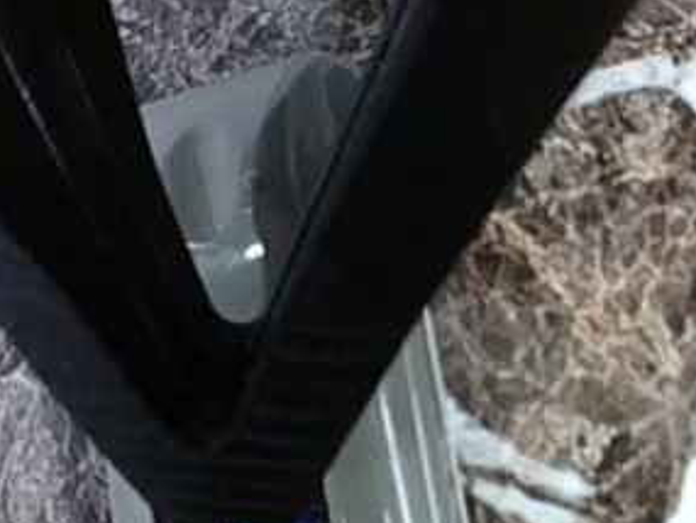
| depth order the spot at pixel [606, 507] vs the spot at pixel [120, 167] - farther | the spot at pixel [606, 507] |
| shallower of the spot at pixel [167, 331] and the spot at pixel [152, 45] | the spot at pixel [167, 331] |
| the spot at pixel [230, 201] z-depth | 11.3 centimeters |
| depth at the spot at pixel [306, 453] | 7.5 centimeters |
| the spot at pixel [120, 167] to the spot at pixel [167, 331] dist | 1.6 centimeters |
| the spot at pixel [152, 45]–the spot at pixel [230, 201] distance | 5.8 centimeters |
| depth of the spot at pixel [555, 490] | 11.0 centimeters |
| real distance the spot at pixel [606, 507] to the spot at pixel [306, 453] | 5.3 centimeters |
